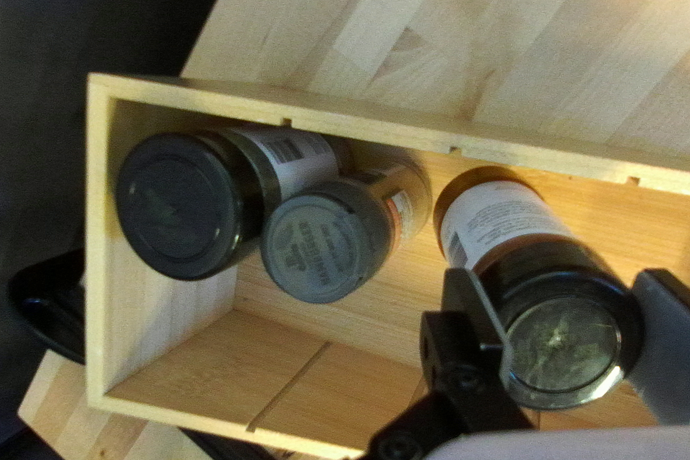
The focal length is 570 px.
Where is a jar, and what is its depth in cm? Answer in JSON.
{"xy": [205, 180], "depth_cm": 19.8}
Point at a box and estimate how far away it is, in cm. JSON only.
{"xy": [229, 361], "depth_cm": 30.2}
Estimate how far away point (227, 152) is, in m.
0.201
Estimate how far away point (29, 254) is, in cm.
57.9
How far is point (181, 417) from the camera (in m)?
0.256
